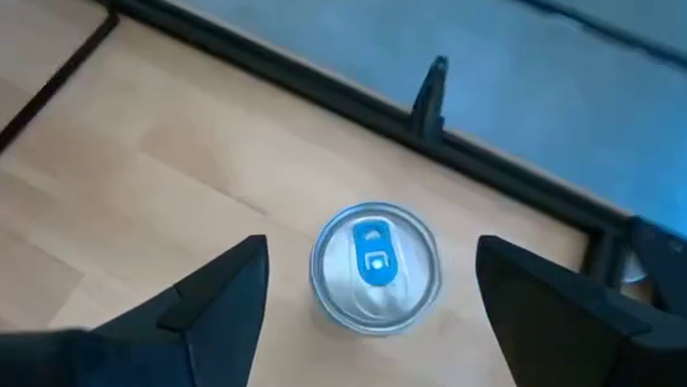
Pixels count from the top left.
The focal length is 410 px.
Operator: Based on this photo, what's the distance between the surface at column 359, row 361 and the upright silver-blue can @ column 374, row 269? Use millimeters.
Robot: approx. 138 mm
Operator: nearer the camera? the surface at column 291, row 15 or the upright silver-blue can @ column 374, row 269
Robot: the upright silver-blue can @ column 374, row 269
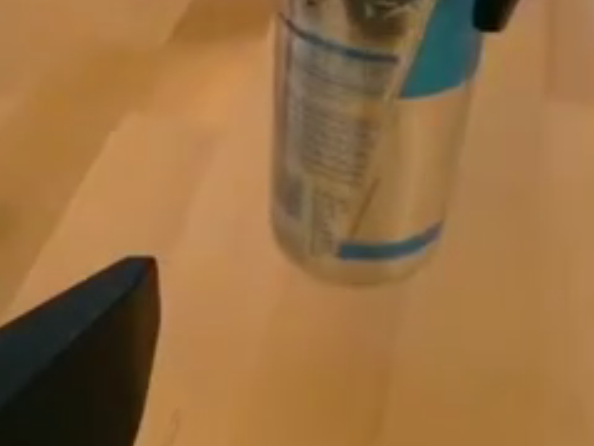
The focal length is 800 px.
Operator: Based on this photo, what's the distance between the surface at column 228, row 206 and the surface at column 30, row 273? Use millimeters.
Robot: approx. 80 mm
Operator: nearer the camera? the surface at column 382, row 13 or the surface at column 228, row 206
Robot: the surface at column 382, row 13
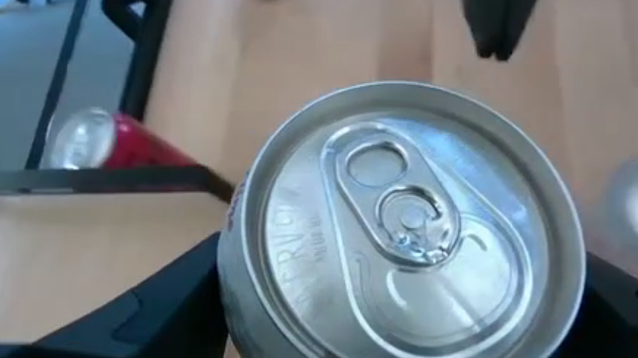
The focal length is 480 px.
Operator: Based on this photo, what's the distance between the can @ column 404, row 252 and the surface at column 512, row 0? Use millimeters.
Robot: approx. 102 mm
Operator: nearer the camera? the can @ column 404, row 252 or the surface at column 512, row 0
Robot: the can @ column 404, row 252
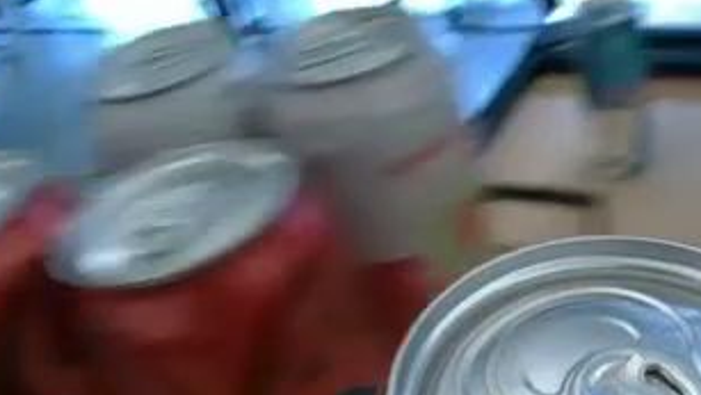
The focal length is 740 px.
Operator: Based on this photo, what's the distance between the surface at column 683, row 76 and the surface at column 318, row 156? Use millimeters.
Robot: approx. 570 mm
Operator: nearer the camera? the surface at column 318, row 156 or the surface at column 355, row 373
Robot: the surface at column 355, row 373
